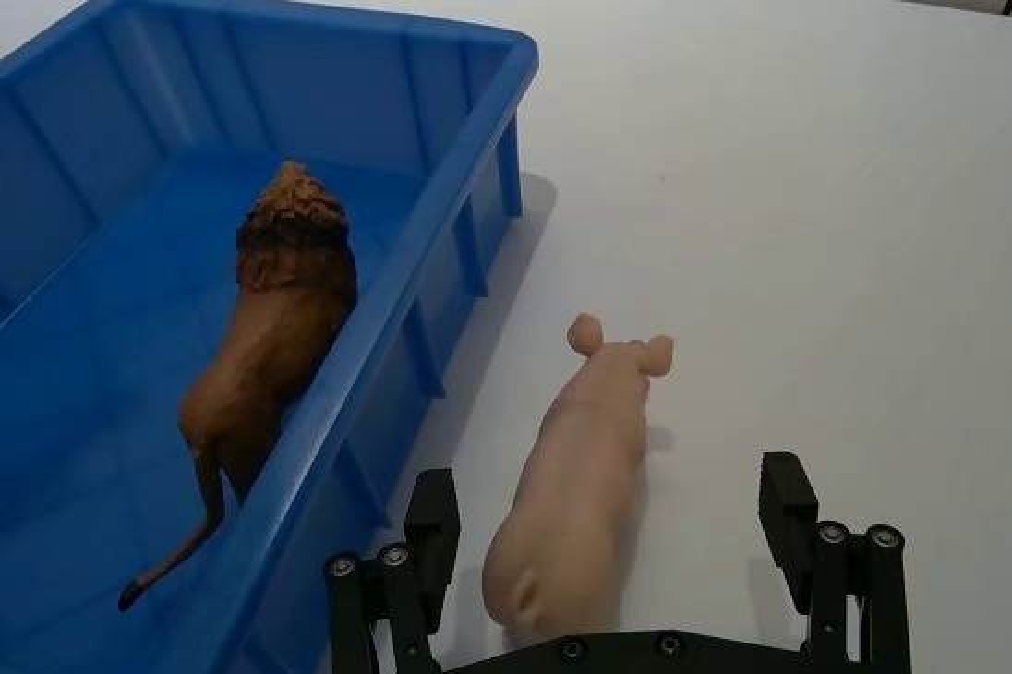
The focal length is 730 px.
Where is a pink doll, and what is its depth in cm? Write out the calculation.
Location: (582, 444)
Opposite edges: (522, 474), (639, 499)
Size in the image = sqrt((639 - 522)^2 + (499 - 474)^2) = 120 px
Actual size ≈ 3.0 cm
Depth = focal length * actual size / size in the image = 730 * 3.0 / 120 = 18.2 cm
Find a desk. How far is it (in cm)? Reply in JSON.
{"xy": [887, 222], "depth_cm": 30.6}
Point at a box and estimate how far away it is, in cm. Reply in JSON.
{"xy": [501, 58], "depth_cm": 26.4}
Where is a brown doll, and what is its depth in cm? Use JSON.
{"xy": [279, 316], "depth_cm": 19.8}
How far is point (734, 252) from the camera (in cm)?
29.4
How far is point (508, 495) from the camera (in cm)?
22.1
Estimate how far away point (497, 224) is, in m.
0.283
